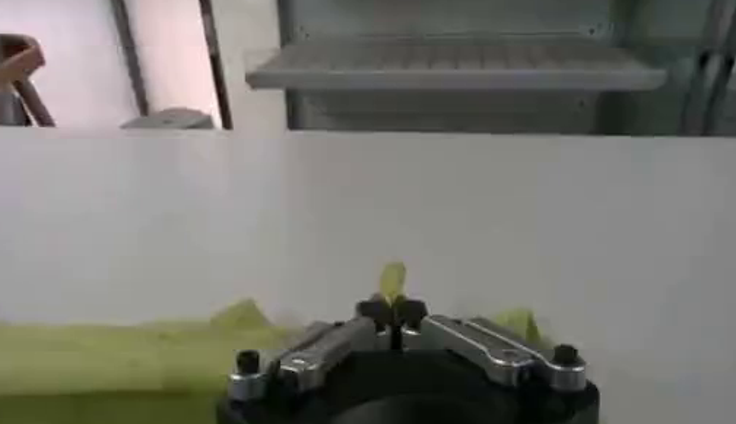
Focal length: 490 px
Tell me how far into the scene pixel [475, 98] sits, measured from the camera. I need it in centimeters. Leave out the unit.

135.1

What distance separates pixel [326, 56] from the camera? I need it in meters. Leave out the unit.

1.197

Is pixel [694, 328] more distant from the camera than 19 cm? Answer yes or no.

Yes.

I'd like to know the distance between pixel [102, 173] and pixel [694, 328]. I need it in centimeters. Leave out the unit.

50.6

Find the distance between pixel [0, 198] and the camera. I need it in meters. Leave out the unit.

0.446

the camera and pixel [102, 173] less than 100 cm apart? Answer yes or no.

Yes.

